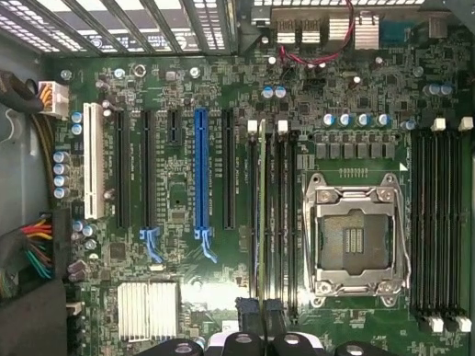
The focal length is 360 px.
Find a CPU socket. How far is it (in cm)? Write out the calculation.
Pixel: (356, 256)
Edges: (356, 186), (356, 295)
Span in the image = 295 − 186 = 109 px
Actual span ≈ 8.4 cm
Depth = focal length × actual span ÷ span in the image = 360 × 8.4 ÷ 109 = 27.7 cm
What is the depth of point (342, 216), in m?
0.28
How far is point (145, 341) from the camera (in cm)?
28.4
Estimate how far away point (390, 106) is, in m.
0.28
